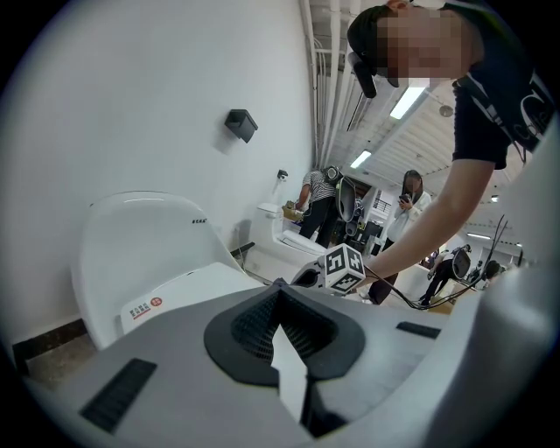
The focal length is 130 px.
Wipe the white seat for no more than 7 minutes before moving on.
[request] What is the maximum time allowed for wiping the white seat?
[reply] The maximum time allowed is 7 minutes.
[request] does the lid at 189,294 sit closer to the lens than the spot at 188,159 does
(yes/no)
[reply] Yes.
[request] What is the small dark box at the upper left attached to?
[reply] The white wall
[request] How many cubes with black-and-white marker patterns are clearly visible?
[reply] There is one patterned cube.
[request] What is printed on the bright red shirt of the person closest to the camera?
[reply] The closest person's shirt is not bright red; it is dark, with a white design on it.
